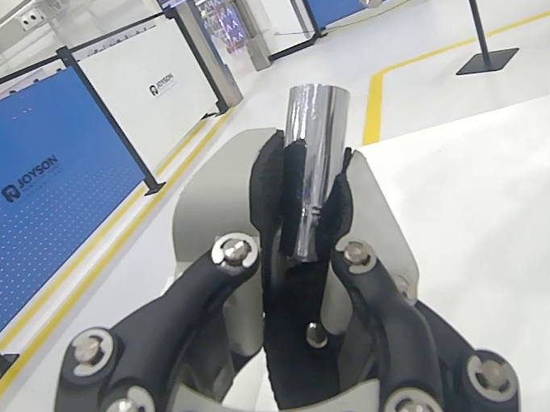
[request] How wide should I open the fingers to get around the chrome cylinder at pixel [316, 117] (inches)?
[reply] 0.6 in
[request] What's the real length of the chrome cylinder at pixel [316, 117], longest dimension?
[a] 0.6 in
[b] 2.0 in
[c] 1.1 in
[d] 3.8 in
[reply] b
